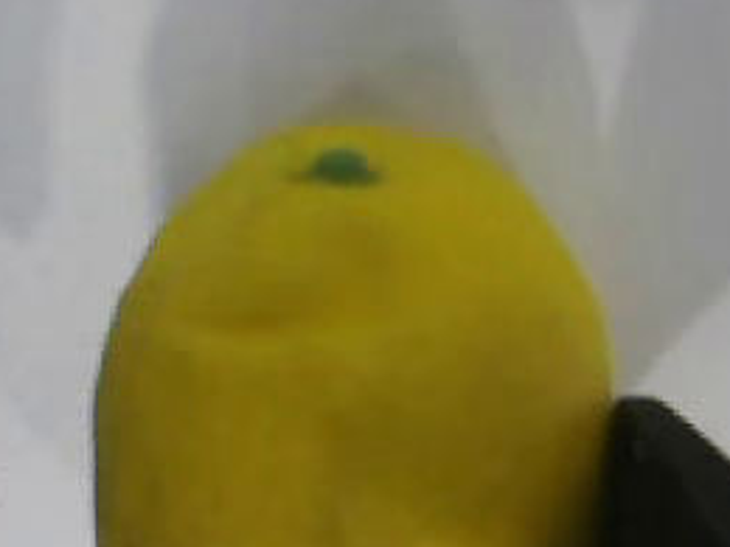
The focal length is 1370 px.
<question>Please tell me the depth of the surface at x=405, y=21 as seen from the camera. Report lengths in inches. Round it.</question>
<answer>5</answer>
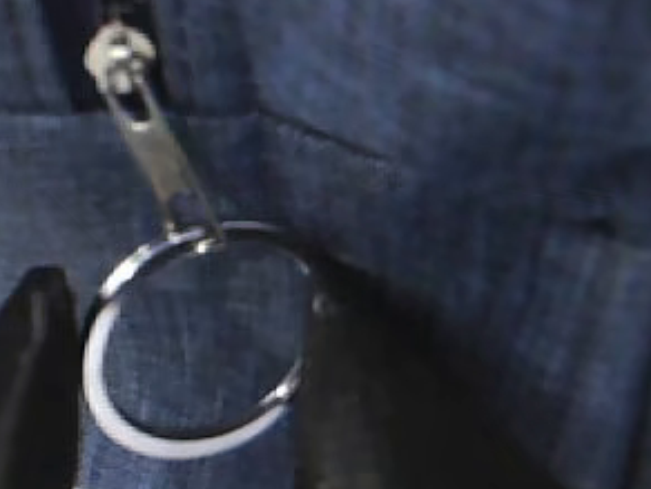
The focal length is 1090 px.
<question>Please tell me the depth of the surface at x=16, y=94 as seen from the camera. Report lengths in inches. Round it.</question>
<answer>4</answer>
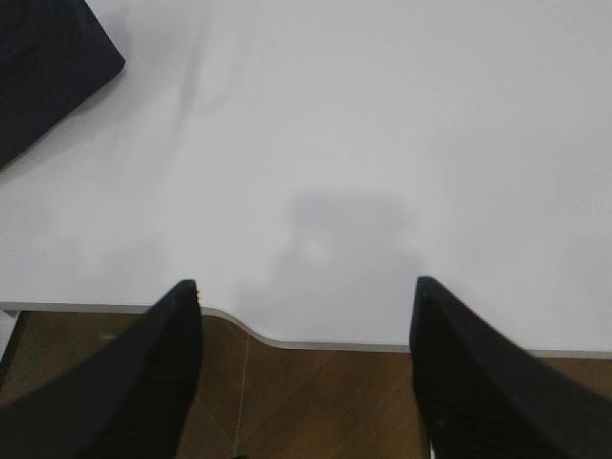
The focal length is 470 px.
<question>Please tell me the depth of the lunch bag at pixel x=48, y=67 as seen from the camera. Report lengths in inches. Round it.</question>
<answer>17</answer>
